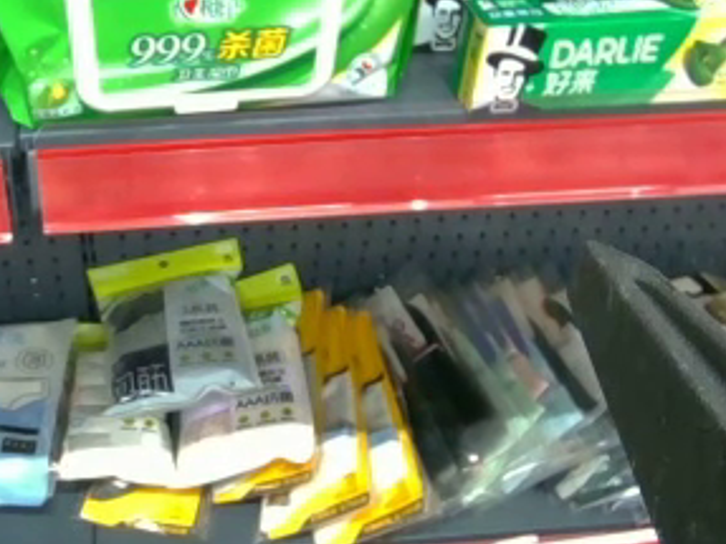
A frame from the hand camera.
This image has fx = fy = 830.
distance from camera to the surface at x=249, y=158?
376 millimeters, roughly.
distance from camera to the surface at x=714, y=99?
438 millimeters, roughly.
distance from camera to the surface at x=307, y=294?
791 millimeters, roughly.
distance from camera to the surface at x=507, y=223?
851 millimeters, roughly.
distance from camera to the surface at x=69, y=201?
362 millimeters, roughly.
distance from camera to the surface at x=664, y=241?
919 millimeters, roughly.
